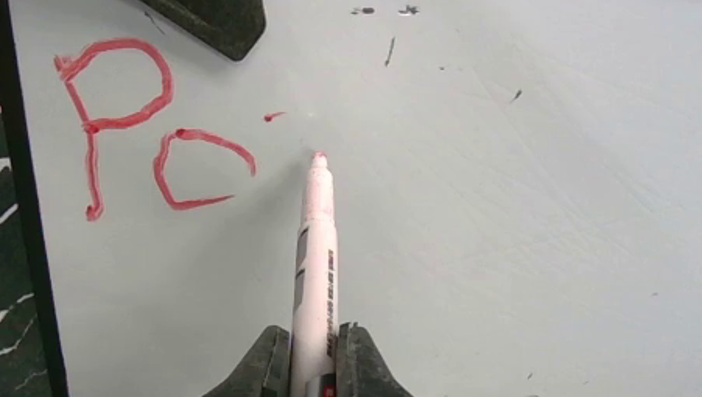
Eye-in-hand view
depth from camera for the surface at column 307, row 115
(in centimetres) 20
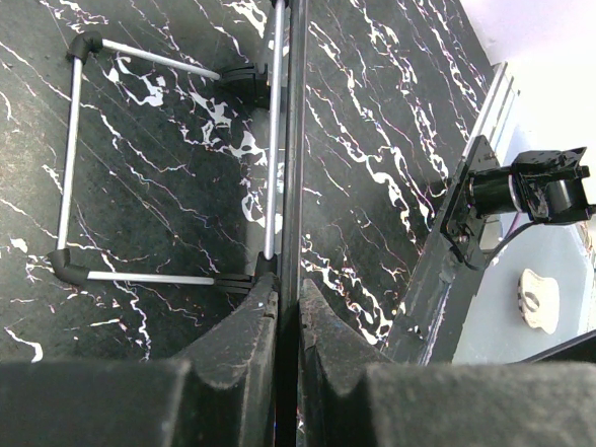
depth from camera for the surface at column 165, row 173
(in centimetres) 31
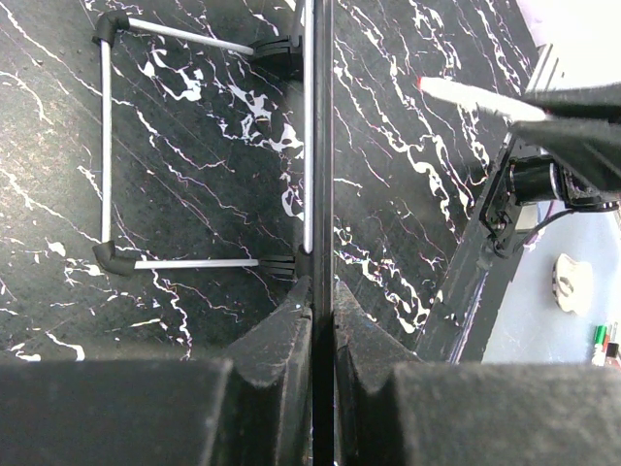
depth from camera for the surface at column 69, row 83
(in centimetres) 24
